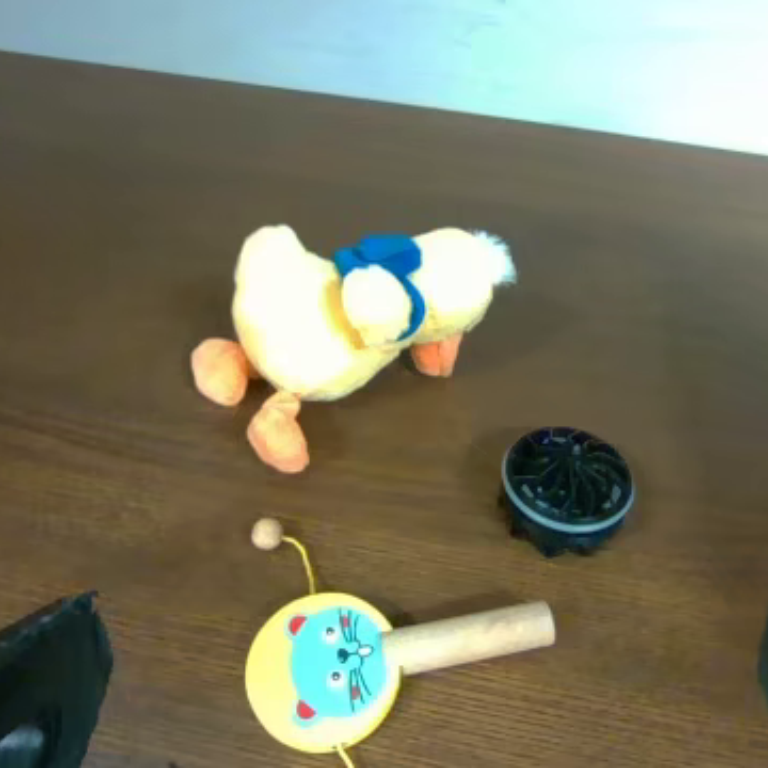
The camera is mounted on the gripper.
A vertical line sweeps across the photo from right to left. Which does it reach last, the yellow cat-face rattle or the black wheel toy?
The yellow cat-face rattle

If the picture were mirrored top-to-bottom, would the yellow cat-face rattle then sit nearer the top edge than the black wheel toy?
Yes

Moving your eyes upward from the bottom of the picture, which do you hit first: the yellow cat-face rattle or the yellow plush duck?
The yellow cat-face rattle

If I want a cropped picture showing the black wheel toy without the yellow plush duck, should I cut from the left or right side?
Left

